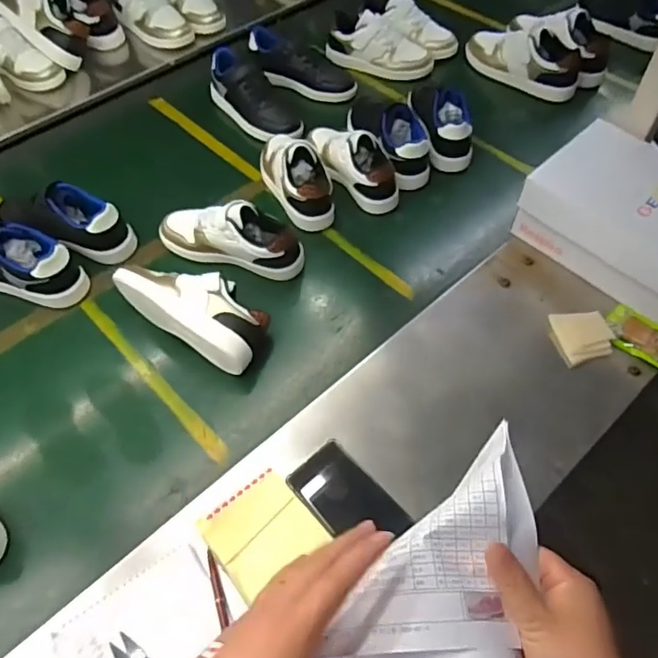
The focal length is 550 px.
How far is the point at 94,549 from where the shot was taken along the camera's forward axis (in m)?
0.641

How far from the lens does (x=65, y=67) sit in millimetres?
1026

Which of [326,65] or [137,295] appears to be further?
[326,65]

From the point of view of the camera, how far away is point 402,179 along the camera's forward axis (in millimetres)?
892

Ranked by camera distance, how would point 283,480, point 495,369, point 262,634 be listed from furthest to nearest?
point 495,369
point 283,480
point 262,634

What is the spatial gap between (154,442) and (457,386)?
1.286 ft

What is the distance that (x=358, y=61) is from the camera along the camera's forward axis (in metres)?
1.075

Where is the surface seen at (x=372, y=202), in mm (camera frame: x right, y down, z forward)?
(68, -198, 859)

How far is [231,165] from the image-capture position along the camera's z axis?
3.124ft

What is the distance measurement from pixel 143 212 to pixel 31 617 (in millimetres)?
586

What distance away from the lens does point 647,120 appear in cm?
75.5

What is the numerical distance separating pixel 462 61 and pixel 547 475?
0.850 meters

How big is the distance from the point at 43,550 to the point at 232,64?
0.831m

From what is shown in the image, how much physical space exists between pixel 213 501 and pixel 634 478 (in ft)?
3.423

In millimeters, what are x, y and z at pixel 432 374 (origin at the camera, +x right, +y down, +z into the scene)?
(134, 59, 713)

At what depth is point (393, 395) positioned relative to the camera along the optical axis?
68.8cm

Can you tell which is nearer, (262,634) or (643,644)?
(262,634)

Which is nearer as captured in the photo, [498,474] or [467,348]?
[498,474]

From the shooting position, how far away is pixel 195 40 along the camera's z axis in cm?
111.3

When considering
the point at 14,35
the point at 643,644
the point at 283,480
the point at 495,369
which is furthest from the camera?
the point at 643,644

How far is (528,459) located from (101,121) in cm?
91.0

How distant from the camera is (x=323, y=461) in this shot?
0.622 m

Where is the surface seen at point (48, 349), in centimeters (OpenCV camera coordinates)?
(-39.5, 2.9, 77.1)
